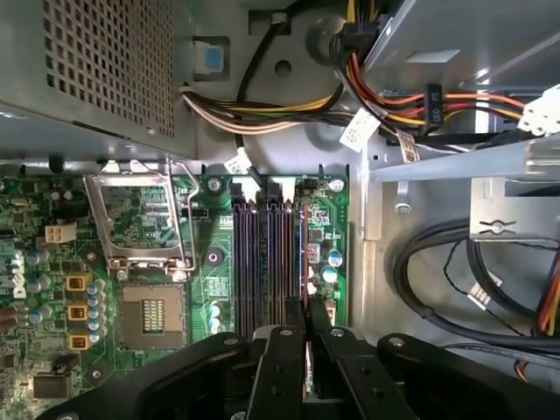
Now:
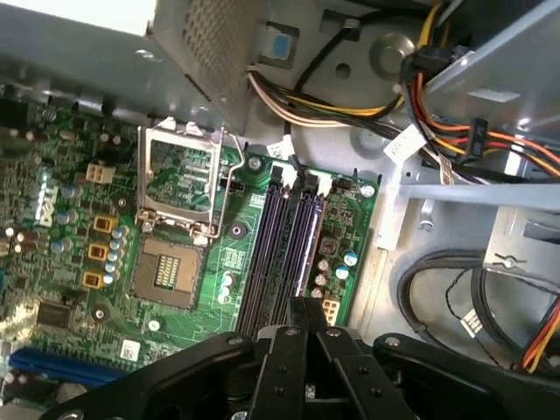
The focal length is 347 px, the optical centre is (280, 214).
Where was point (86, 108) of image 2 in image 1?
[34, 170]
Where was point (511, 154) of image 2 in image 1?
[477, 112]
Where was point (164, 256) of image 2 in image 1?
[146, 301]
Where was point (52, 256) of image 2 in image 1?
[34, 327]
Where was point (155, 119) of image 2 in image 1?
[103, 164]
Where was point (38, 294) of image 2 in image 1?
[30, 368]
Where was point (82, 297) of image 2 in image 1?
[74, 362]
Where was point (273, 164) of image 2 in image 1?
[233, 181]
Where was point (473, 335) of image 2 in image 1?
[484, 307]
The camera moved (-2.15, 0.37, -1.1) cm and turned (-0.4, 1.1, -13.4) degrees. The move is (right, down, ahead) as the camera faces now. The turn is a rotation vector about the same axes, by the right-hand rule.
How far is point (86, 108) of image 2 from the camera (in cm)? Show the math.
Match in image 1: (34, 170)
Lens distortion: small
Corrected for the turn = (34, 170) rotated by (0.4, -1.1, 13.4) degrees = (41, 109)
Disparity in x = 41 - 86 = -45 px
Pixels from centre = 41 - 280 = -239 px
Depth = (focal length × move right - pixels from centre × move ahead) / disparity = (347 × (-2.15) - (-239) × (-1.1)) / (-45) = (-746.05 - 262.9) / (-45) = -1008.95 / (-45) = 22.4 cm
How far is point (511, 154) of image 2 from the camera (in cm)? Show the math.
Match in image 1: (477, 112)
Lens distortion: small
Corrected for the turn = (477, 112) rotated by (0.4, -1.1, 13.4) degrees = (487, 158)
Disparity in x = 487 - 511 = -24 px
Pixels from centre = 487 - 280 = 207 px
Depth = (focal length × move right - pixels from centre × move ahead) / disparity = (347 × (-2.15) - 207 × (-1.1)) / (-24) = (-746.05 - (-227.7)) / (-24) = -518.35 / (-24) = 21.6 cm
